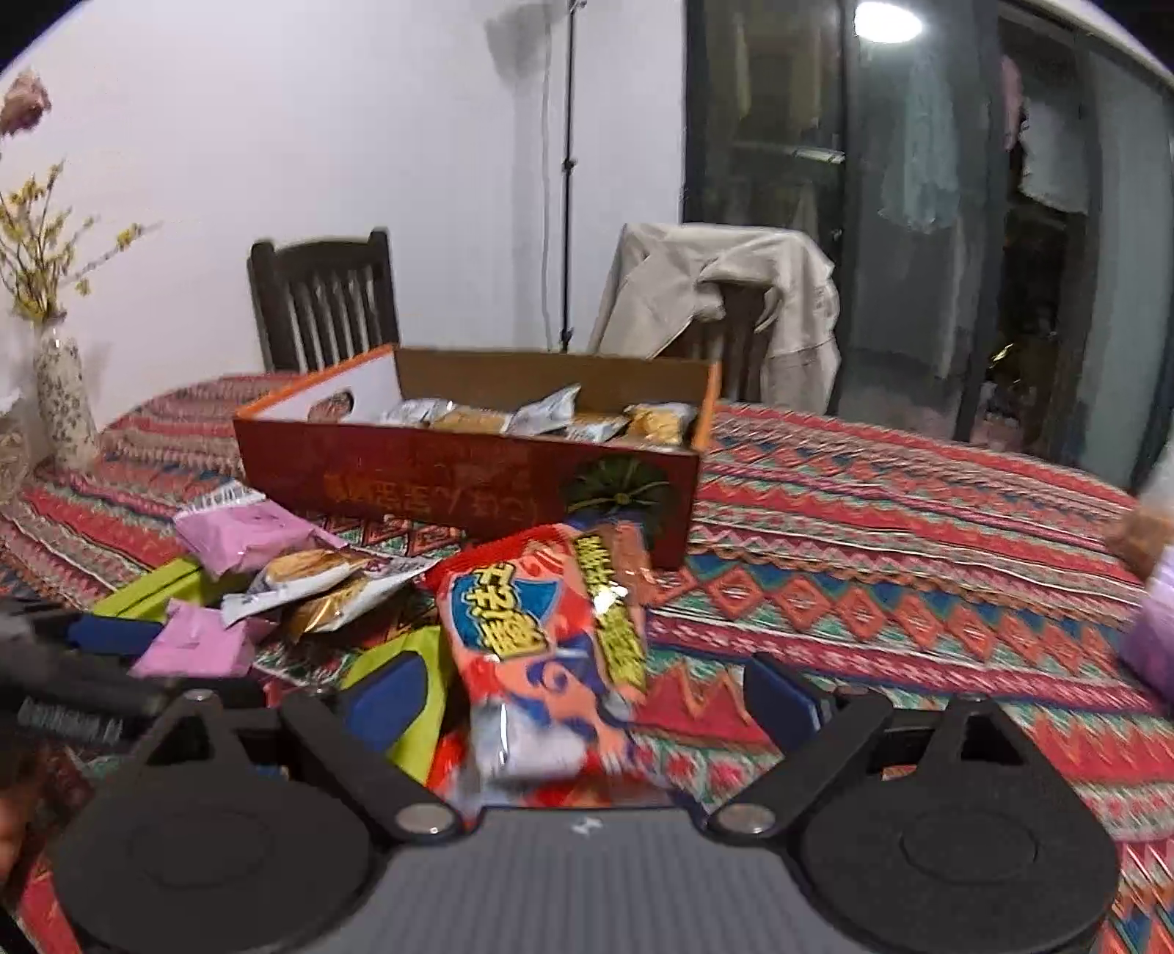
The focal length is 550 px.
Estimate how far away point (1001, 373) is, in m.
2.457
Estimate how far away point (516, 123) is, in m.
1.480
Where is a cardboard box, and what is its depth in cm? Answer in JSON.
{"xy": [486, 485], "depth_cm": 29.0}
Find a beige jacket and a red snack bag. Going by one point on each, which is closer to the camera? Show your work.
Beige jacket: pixel (666, 269), depth ≈ 107.5 cm
Red snack bag: pixel (544, 607), depth ≈ 20.9 cm
Comparison: 20.9 < 107.5
Answer: red snack bag
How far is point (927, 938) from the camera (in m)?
0.032
